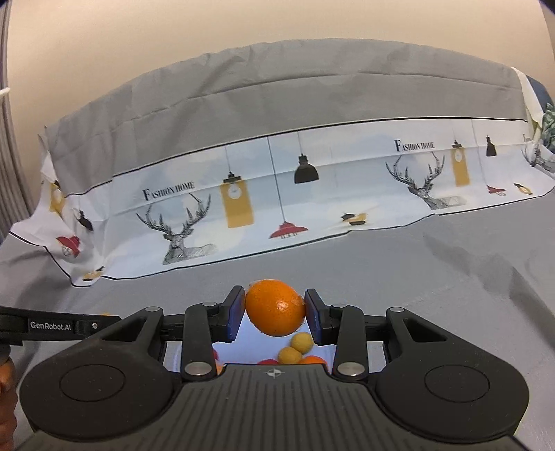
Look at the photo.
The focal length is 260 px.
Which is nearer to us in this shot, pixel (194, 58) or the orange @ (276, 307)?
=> the orange @ (276, 307)
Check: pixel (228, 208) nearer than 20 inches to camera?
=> no
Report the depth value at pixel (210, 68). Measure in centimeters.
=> about 51.1 centimeters
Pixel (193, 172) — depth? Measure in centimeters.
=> about 57.1 centimeters
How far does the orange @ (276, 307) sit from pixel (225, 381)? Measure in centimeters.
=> about 7.5 centimeters
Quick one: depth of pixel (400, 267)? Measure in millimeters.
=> about 383 millimeters
